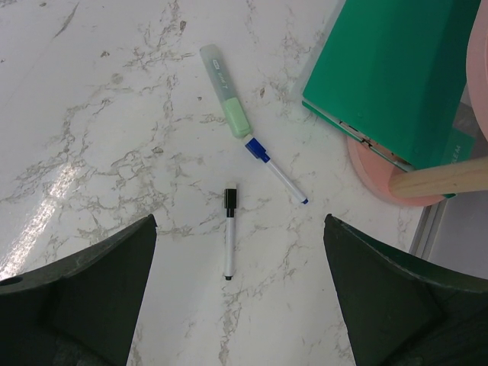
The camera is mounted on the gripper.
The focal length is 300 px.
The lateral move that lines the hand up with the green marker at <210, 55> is 0.04 m left.
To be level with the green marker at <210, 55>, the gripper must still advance 0.28 m.
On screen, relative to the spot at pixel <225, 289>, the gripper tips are higher.
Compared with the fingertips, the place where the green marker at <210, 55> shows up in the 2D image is higher.
